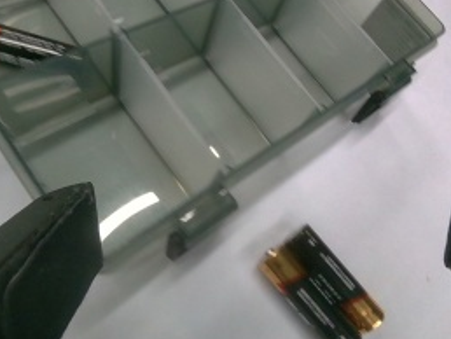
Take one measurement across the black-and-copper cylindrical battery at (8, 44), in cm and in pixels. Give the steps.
Physical span ≈ 1.4 cm
Edges: (3, 62), (13, 28)
Span in pixels = √((13 - 3)² + (62 - 28)²) = 35 px
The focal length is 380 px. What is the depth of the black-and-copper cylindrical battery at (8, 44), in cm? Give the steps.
Distance = focal length · physical span / span in pixels = 380 · 1.4 / 35 = 15.2 cm
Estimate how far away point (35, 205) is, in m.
0.077
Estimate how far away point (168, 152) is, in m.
0.154
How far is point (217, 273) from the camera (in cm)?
15.5
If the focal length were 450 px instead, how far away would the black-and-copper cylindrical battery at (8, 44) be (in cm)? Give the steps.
Distance = focal length · physical span / span in pixels = 450 · 1.4 / 35 = 18.0 cm
